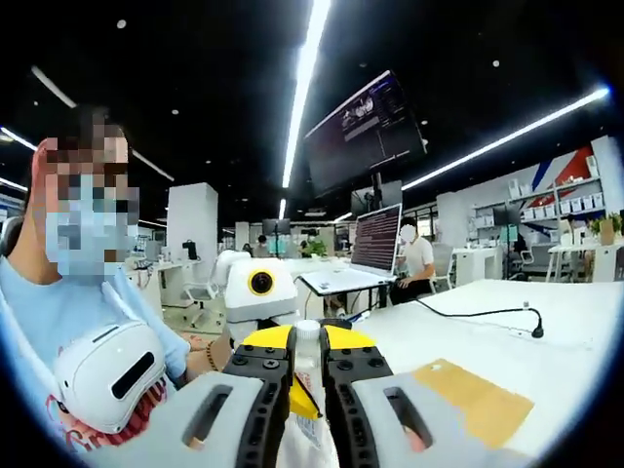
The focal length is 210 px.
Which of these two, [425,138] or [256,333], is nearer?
[256,333]

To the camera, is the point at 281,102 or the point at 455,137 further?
the point at 455,137

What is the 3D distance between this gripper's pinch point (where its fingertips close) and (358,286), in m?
0.482

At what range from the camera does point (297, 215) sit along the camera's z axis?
18.128 feet

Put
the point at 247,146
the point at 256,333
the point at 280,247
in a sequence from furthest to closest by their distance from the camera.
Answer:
the point at 280,247
the point at 247,146
the point at 256,333

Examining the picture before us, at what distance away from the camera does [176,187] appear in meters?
3.991

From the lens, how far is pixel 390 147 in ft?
1.964

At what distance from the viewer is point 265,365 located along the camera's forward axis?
0.064 metres

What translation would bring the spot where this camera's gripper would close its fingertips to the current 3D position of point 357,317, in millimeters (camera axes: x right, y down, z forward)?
(132, 195, 442)

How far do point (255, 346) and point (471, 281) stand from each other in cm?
342.7

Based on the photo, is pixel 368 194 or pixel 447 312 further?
pixel 368 194

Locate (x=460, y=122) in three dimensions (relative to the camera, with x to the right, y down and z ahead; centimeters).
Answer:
(248.5, -183.2, 231.6)

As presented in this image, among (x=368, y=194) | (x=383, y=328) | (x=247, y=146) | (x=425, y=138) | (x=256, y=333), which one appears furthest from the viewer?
(x=247, y=146)

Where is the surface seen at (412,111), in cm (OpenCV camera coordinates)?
(32.9, -38.8, 50.8)

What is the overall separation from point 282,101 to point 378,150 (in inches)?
87.12

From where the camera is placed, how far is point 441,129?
2610mm

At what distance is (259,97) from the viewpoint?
2.125 m

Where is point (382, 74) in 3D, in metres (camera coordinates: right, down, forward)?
(0.263, -0.571, 0.538)

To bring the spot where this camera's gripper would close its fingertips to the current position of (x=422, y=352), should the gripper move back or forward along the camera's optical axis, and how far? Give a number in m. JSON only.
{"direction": "forward", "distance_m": 0.196}

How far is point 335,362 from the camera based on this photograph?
0.069 meters

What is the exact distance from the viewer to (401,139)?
0.558 meters

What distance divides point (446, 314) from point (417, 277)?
1.575m

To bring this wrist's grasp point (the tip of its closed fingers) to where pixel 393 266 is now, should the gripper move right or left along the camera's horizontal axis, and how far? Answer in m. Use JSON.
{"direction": "right", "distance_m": 0.248}

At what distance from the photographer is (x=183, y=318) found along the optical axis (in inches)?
87.77

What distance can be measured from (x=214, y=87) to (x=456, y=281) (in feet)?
14.468

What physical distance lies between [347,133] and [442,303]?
2.448 feet

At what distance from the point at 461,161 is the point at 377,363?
178.09 inches
